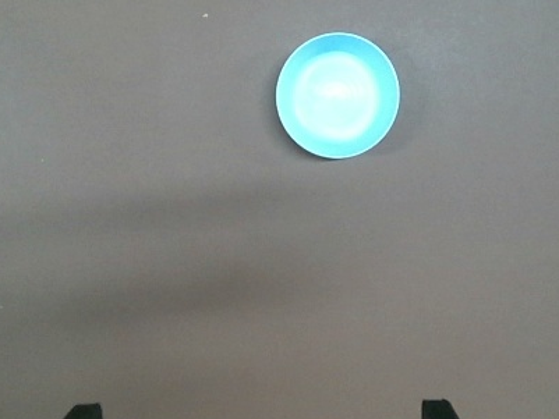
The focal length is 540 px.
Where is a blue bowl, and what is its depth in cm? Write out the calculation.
Location: (339, 93)
Edges: (338, 32), (338, 159)
Size in pixels = 159 - 32 = 127 px
Real size ≈ 12.7 cm
Distance = focal length * real size / size in pixels = 540 * 12.7 / 127 = 54.0 cm
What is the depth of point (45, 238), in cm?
59.7
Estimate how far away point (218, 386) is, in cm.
62.4
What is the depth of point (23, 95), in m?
0.569
